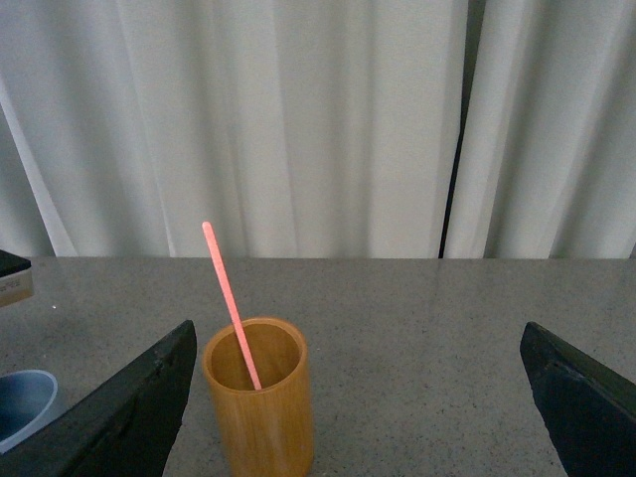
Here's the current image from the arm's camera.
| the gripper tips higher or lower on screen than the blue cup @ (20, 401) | Higher. |
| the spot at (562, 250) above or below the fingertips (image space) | Above. |
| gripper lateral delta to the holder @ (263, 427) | 2 in left. |
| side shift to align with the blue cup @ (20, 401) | 10 in left. |
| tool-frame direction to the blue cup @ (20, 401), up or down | Down. |
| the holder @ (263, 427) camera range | 11 in. |
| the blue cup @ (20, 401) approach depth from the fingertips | 5 in. |
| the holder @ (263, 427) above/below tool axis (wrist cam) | 7 in down. |
